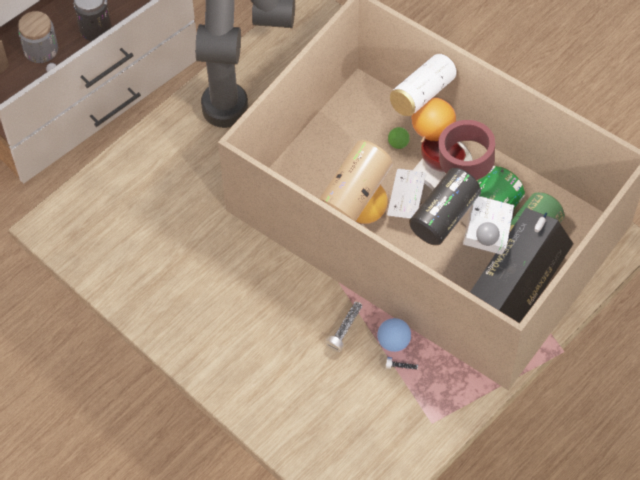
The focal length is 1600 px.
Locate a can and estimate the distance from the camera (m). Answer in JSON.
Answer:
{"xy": [445, 206], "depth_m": 2.614}

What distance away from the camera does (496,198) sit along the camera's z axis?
277.6 cm

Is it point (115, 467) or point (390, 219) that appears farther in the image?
point (115, 467)

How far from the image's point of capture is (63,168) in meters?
3.83

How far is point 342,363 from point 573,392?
0.97 meters

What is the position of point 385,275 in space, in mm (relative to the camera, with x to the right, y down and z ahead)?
(108, 59, 2650)

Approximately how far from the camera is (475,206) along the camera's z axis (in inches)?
105.33

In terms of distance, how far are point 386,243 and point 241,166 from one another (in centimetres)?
29.4

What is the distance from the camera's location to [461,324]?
8.553 feet

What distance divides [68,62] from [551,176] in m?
1.25

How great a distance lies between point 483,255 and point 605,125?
3.884 feet

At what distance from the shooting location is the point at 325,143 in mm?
2931

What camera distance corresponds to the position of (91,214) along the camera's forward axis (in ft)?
9.39

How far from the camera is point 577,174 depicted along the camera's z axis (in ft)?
9.23

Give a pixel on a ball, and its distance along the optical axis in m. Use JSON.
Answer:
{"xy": [394, 335], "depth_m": 2.676}

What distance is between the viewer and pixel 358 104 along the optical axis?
2.97 metres

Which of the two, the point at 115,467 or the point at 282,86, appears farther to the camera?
the point at 115,467

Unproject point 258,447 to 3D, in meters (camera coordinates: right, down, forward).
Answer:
(-0.101, 0.341, 2.635)

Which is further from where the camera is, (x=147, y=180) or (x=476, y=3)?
(x=476, y=3)
